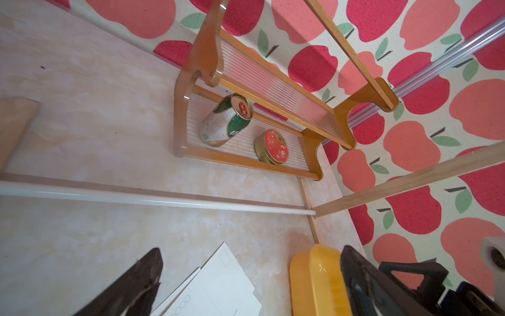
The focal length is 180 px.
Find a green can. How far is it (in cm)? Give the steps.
Pixel: (228, 119)
Endpoints: (214, 108), (238, 132)
Apparent size = √((238 - 214)² + (132 - 108)²) = 34 px
Actual size ≈ 6.1 cm
Distance = focal length × actual size / apparent size = 180 × 6.1 / 34 = 32.3 cm
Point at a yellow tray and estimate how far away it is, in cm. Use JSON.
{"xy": [321, 262], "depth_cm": 43.4}
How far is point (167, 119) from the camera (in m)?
0.357
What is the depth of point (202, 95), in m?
0.428
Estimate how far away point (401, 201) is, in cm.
64.1
